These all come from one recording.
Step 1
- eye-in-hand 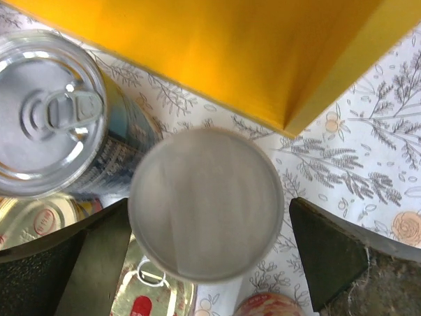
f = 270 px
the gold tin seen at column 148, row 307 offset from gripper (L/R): Left: 0.045 metres.
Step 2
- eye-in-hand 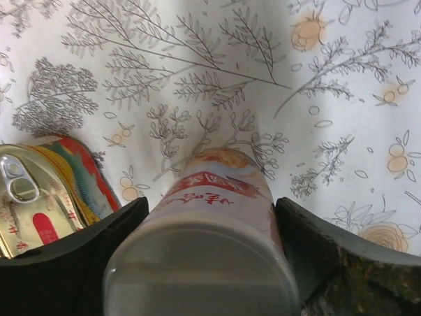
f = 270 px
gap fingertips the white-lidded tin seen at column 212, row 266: 0.072 metres.
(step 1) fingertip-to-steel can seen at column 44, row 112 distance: 0.098 metres.
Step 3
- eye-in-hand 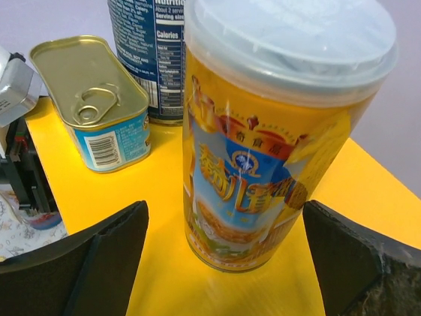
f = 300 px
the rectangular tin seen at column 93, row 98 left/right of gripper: Left.
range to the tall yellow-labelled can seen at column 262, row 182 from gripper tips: 0.046 metres.
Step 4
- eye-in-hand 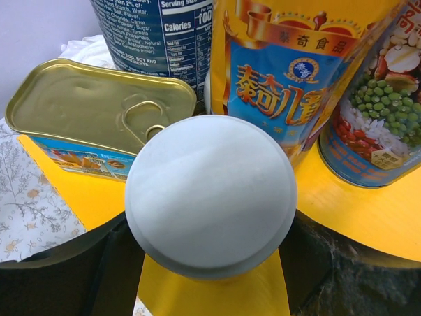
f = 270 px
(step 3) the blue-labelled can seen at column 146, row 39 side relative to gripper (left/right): Left.
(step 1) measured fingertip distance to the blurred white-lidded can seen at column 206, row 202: 0.038 metres.
